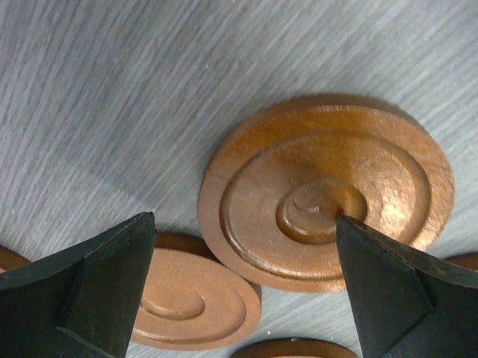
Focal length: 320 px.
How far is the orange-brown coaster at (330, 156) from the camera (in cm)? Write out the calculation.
True size ≈ 10.5 cm
Opposite edges: (208, 246), (429, 136)
Apparent size = √((429 − 208)² + (246 − 136)²) = 247 px
Depth = focal length × true size ÷ apparent size = 320 × 10.5 ÷ 247 = 13.6 cm
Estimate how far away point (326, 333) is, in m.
0.23
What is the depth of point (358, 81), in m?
0.12
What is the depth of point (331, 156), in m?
0.13
